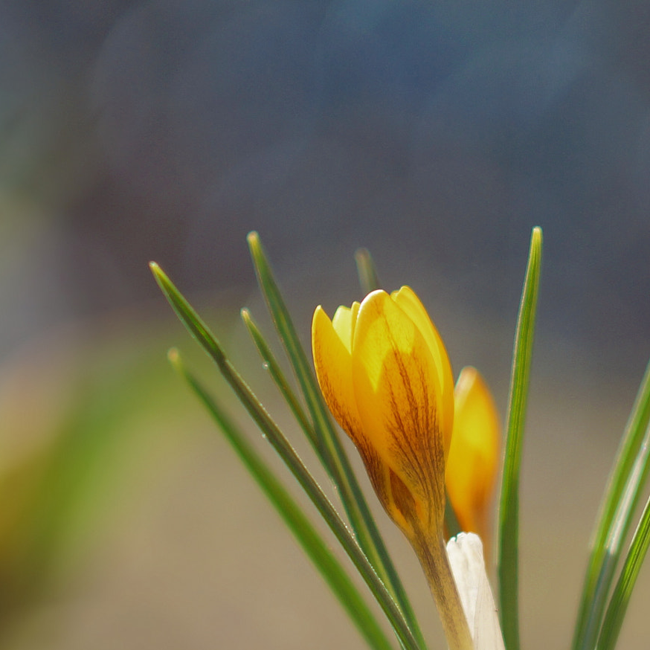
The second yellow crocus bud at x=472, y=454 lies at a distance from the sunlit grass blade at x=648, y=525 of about 34 mm.
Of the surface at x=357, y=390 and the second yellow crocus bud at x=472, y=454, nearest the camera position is the surface at x=357, y=390.
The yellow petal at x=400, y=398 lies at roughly 179 mm from the camera.
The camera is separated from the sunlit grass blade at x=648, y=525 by 176 mm.
